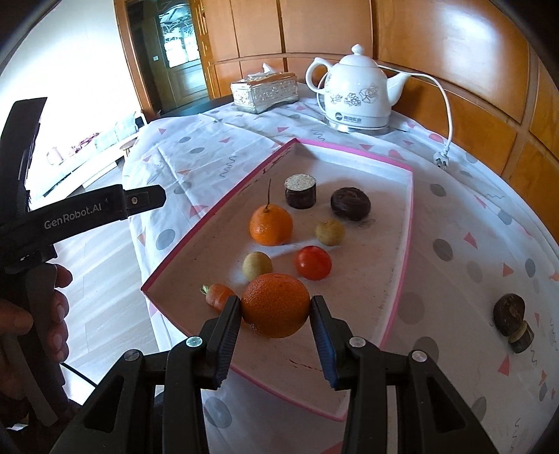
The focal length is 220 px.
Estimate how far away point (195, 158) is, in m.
0.370
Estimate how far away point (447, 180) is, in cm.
24.1
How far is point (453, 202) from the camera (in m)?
0.227
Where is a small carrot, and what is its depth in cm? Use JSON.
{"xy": [218, 296], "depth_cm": 16.0}
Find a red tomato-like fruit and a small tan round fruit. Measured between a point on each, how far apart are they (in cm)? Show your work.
Red tomato-like fruit: at (313, 263), depth: about 17.0 cm
Small tan round fruit: at (257, 266), depth: about 17.2 cm
Gap in the image plane: about 4.6 cm
Depth gap = 17.2 - 17.0 = 0.2 cm
Straight-line distance = sqrt(gap in the image plane^2 + depth gap^2) = sqrt(4.6^2 + 0.2^2) = 4.6 cm
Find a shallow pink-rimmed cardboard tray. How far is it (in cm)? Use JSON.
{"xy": [405, 244], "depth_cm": 16.5}
